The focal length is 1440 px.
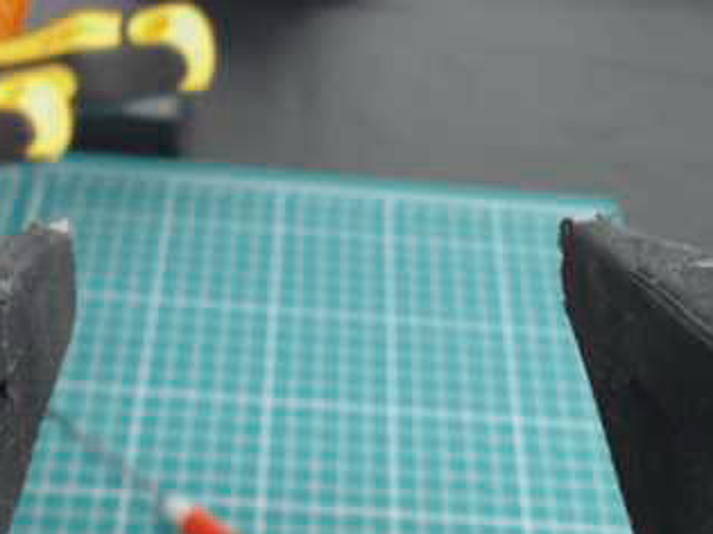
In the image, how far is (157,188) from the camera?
0.649 metres

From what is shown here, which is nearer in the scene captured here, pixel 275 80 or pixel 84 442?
pixel 84 442

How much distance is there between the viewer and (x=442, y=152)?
2.247ft

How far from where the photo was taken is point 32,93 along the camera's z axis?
406mm

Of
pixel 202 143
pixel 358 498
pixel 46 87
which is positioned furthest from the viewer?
pixel 202 143

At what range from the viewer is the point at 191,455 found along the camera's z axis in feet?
1.792

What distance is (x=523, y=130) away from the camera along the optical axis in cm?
70.4

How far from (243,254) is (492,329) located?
112mm

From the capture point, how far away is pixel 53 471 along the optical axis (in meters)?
0.534

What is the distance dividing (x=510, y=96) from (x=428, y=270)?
0.441 feet

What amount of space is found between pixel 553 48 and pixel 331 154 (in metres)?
0.153

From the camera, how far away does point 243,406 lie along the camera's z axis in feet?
1.856

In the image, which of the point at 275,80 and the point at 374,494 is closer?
the point at 374,494

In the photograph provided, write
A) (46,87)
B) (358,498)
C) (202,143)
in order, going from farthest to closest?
(202,143) → (358,498) → (46,87)

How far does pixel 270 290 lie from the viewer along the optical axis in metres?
0.611

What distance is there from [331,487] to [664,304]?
434 millimetres

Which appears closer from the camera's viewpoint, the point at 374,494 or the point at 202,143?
the point at 374,494

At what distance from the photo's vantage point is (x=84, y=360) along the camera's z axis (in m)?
0.573

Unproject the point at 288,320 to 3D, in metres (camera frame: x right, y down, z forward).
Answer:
(-0.028, 0.022, 0.601)

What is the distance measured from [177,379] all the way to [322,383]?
58mm

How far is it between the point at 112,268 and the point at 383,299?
0.116m

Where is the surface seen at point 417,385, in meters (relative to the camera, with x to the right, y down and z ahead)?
(0.025, 0.048, 0.583)

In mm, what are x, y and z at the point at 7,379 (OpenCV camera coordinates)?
(-32, 10, 133)
